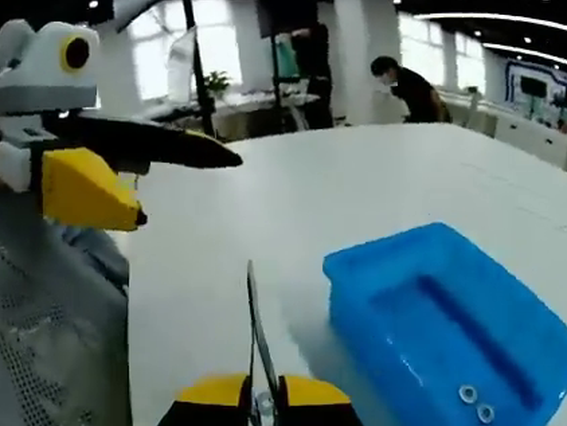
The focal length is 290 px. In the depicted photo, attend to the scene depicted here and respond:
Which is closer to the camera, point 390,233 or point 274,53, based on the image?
point 390,233

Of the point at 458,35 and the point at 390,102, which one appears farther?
the point at 458,35

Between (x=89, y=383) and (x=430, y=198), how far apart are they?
0.459 metres

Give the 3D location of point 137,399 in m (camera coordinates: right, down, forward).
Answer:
(-0.094, 0.121, 0.138)

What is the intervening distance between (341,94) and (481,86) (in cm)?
351.9

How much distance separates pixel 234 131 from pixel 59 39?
305.8cm

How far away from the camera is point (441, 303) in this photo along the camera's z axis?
20.0 cm

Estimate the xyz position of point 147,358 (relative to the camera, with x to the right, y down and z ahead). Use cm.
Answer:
(-9.9, 10.5, 17.0)

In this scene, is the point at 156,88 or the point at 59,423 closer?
the point at 59,423

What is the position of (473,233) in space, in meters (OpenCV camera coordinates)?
(0.240, 0.020, 0.298)

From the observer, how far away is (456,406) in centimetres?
12.1

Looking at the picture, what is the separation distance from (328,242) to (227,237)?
113 mm

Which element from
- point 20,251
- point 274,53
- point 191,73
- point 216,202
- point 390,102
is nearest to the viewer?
point 20,251

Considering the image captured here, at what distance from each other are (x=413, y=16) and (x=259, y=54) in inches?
120.77

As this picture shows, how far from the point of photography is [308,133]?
0.786 meters

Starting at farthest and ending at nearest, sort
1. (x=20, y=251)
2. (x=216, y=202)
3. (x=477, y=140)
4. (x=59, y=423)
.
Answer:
(x=477, y=140)
(x=216, y=202)
(x=20, y=251)
(x=59, y=423)

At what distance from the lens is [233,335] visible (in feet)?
0.635

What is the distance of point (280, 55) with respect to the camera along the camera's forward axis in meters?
1.669

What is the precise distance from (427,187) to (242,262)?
0.328m

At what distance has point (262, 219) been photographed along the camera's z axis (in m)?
0.350

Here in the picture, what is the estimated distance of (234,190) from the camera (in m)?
0.442

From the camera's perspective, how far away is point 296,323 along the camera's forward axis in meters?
0.203

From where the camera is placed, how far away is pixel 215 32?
3.580 metres
